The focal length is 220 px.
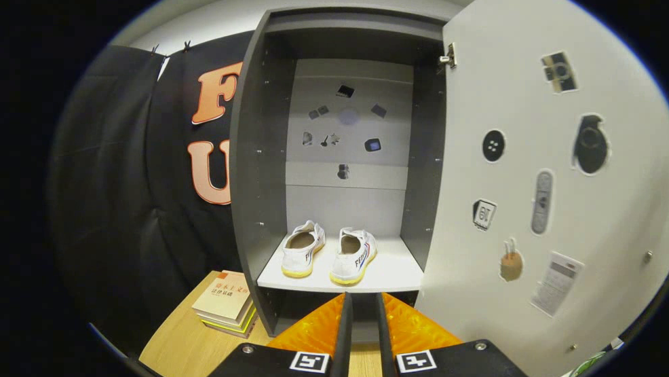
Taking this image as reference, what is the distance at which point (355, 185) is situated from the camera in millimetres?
600

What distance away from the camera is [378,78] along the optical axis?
1.825ft

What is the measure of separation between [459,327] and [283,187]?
0.53 metres

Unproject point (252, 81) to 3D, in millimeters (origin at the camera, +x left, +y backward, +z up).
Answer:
(138, -307, 199)

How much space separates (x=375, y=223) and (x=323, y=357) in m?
0.58

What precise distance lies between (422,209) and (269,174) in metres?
0.34

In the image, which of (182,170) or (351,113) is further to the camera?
(182,170)

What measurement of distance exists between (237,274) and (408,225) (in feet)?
1.88

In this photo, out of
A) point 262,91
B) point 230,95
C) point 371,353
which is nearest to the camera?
point 262,91

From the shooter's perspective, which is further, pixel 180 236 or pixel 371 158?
pixel 180 236

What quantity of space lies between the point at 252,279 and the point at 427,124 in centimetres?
49.8

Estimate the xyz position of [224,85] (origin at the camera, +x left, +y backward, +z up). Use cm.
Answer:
(44.9, -72.0, 47.0)

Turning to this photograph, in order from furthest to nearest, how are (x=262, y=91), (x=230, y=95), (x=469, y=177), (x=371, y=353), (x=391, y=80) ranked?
(x=230, y=95), (x=391, y=80), (x=371, y=353), (x=262, y=91), (x=469, y=177)

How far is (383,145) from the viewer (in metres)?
0.59

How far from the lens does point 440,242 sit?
30.2 centimetres

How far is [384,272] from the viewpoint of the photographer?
0.40 metres

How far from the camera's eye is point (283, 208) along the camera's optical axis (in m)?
0.59

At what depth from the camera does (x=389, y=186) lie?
1.957 ft

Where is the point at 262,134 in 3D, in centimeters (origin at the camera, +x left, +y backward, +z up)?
(13.9, -40.1, 11.8)

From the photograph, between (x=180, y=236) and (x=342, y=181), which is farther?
(x=180, y=236)

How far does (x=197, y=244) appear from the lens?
31.95 inches

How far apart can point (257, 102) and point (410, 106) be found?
1.368 feet

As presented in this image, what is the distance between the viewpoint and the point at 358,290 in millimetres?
348
